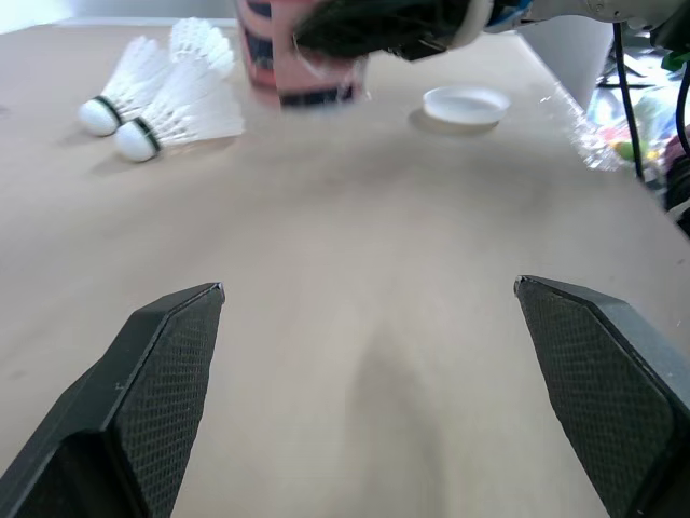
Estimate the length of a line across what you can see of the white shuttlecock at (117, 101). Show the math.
Actual size ≈ 8.4 cm
Opposite edges: (93, 133), (159, 48)
Size in the image = √((159 - 93)² + (133 - 48)²) = 108 px
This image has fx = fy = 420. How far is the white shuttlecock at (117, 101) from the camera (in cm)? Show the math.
Distance from the camera = focal length × actual size / size in the image = 420 × 8.4 / 108 = 32.7 cm
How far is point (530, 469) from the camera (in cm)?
12.2
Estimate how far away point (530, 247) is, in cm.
21.0
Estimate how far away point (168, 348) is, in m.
0.071
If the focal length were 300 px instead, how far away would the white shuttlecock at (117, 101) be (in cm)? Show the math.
Distance from the camera = focal length × actual size / size in the image = 300 × 8.4 / 108 = 23.3 cm
